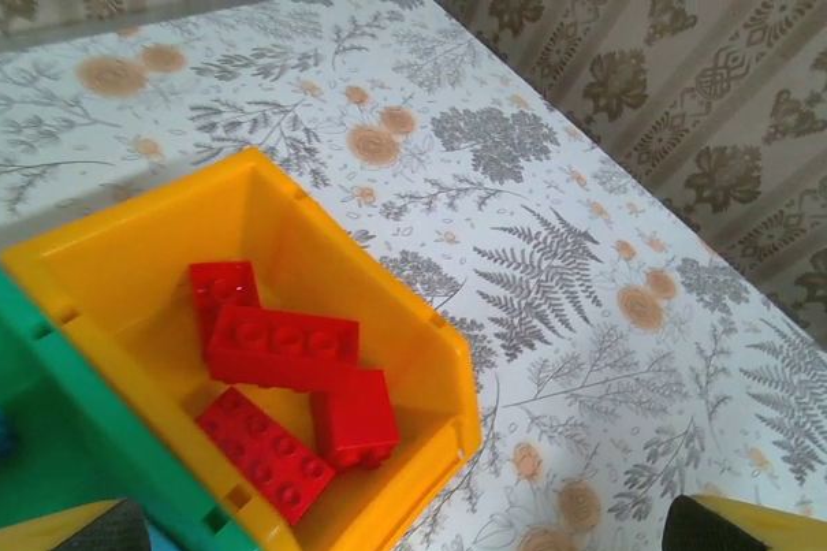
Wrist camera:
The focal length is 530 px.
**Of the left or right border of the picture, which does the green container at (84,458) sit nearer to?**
left

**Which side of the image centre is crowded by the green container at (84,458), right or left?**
left

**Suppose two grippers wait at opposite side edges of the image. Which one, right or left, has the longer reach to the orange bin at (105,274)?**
right

